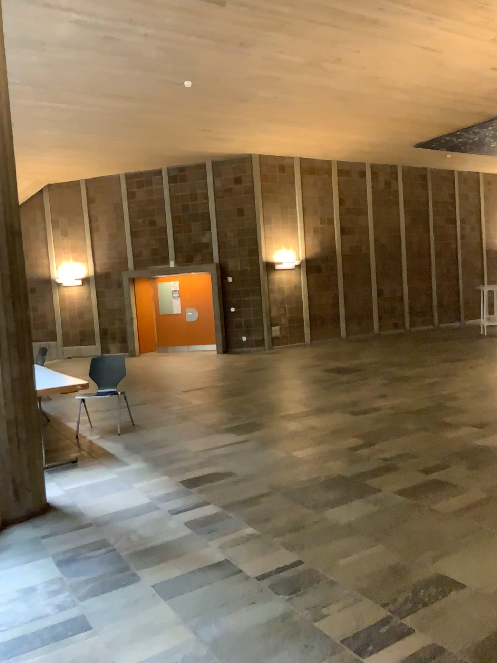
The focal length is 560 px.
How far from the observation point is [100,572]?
2953mm

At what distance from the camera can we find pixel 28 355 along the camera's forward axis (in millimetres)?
3852

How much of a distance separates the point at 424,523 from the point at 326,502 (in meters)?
0.66

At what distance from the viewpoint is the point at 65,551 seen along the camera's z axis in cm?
322

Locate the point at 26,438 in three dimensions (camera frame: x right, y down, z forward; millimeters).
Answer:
(-1514, 732, 3758)

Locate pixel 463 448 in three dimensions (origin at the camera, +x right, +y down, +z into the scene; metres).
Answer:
(1.80, 1.00, 4.68)

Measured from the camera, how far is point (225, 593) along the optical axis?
2.68m

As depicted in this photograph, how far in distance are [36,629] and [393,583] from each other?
167cm

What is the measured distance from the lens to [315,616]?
8.02 ft

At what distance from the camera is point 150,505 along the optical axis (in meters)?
3.85

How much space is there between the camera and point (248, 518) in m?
3.54

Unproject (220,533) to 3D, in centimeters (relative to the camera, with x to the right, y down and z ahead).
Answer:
(-18, 122, 334)

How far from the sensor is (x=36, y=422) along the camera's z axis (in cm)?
384

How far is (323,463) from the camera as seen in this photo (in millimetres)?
4484

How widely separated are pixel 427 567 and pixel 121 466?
280cm
